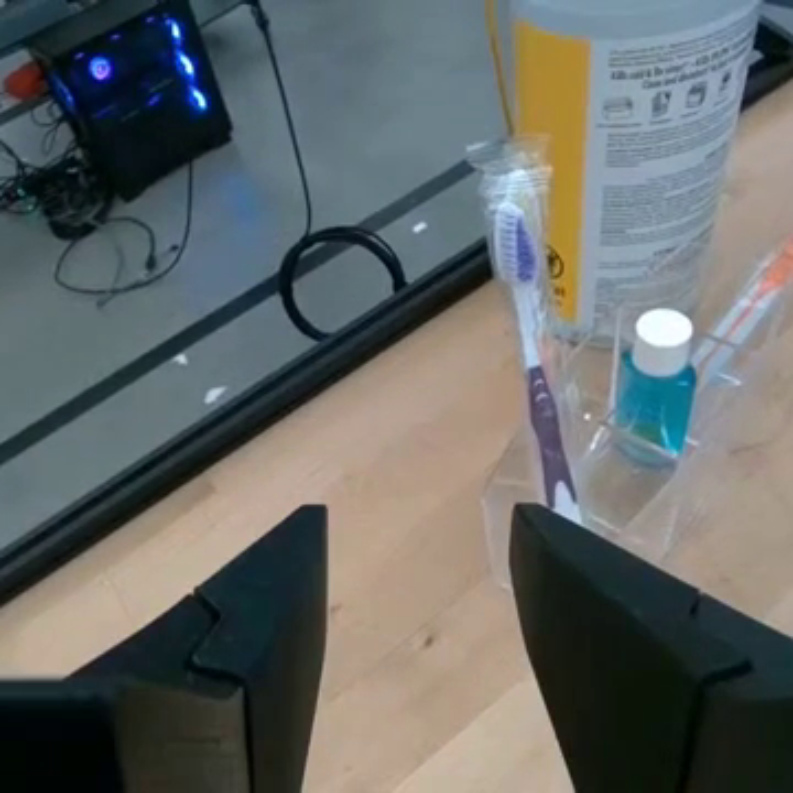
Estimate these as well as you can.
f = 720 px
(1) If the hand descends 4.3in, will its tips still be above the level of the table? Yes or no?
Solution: Yes.
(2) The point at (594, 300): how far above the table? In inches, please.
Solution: 1.5
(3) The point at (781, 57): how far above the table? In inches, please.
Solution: 0.7
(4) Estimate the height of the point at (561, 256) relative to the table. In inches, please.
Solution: 2.6
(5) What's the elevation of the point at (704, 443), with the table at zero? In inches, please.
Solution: 0.0
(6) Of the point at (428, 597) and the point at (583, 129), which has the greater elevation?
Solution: point at (583, 129)
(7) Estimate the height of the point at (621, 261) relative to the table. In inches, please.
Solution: 2.6
